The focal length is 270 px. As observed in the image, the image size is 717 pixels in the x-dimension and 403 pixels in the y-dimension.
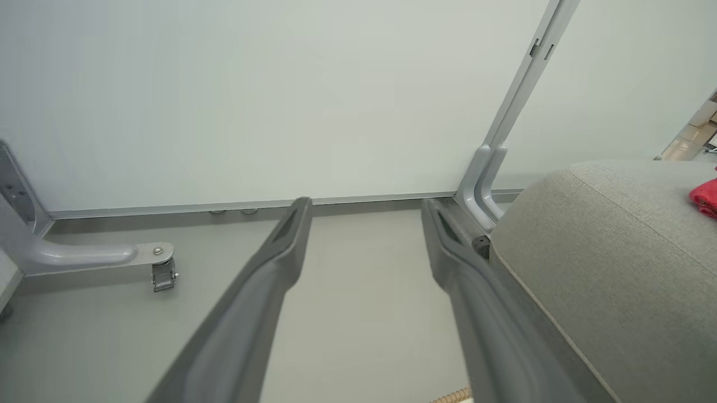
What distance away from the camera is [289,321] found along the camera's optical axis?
518mm

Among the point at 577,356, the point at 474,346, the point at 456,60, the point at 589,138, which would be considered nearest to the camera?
the point at 474,346

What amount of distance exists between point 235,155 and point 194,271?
26.2cm

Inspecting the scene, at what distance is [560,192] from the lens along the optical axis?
0.473 m

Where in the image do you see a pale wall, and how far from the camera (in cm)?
(280, 84), 48.7 cm

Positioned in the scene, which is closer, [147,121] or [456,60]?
[147,121]

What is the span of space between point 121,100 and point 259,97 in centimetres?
22.0

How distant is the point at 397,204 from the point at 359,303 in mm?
392

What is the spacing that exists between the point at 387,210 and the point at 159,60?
633 mm

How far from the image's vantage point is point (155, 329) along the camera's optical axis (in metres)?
0.463

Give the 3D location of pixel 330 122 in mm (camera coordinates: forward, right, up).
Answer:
(564, -59, 188)

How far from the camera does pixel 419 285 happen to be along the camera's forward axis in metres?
0.640

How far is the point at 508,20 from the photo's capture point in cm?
53.1

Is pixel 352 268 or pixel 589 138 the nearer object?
pixel 352 268

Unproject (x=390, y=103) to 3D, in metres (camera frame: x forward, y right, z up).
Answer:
(0.576, 0.066, 0.233)

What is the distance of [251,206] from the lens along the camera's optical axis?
0.641 meters

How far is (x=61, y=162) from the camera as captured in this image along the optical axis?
1.489 ft

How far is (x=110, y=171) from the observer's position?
1.615 ft
